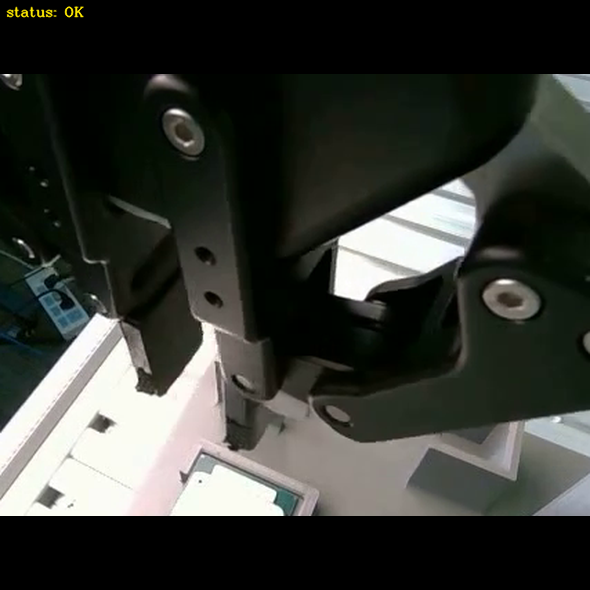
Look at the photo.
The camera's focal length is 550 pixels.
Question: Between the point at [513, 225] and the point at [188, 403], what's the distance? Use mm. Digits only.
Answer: 220

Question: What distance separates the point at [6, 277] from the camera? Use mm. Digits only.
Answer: 1325

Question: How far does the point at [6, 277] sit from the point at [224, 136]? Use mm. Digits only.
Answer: 1451

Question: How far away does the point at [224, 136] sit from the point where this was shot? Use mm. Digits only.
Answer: 67

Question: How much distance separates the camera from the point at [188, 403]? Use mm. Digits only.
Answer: 267

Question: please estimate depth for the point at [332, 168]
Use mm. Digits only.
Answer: 75

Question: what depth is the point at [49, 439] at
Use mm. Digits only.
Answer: 254

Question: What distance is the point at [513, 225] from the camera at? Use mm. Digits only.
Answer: 72

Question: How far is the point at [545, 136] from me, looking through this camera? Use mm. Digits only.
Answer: 67

